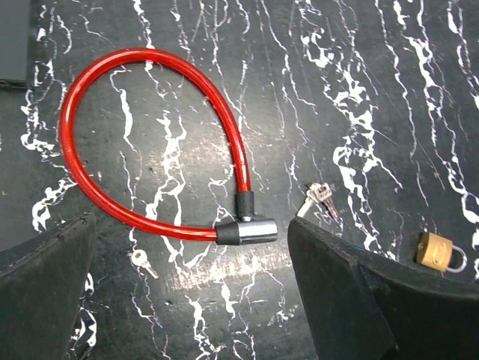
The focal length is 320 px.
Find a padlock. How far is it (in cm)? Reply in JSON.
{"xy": [433, 247], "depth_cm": 35.5}
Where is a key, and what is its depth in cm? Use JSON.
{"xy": [138, 256], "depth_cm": 32.2}
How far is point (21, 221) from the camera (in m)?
0.309
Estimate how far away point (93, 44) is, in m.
0.329
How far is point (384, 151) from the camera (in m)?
0.367
